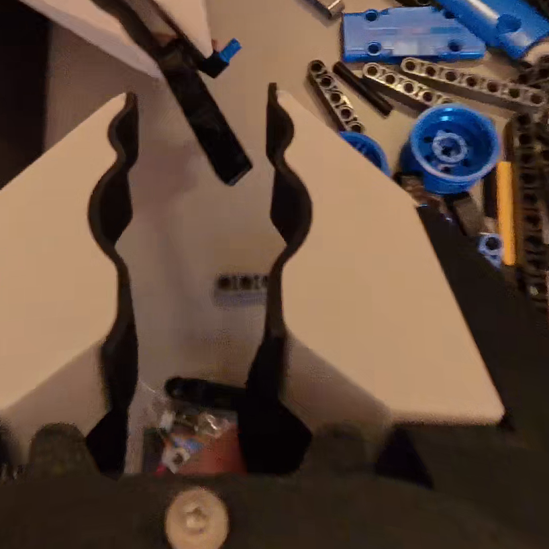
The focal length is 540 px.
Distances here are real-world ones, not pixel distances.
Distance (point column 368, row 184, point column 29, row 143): 166 millimeters
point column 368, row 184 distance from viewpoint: 100 millimeters
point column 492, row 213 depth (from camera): 214 millimeters
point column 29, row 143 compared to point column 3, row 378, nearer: point column 3, row 378
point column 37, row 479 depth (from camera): 58 millimeters
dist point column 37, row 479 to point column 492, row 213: 193 millimeters
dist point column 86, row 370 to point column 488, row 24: 213 millimeters
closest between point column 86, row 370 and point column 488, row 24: point column 86, row 370
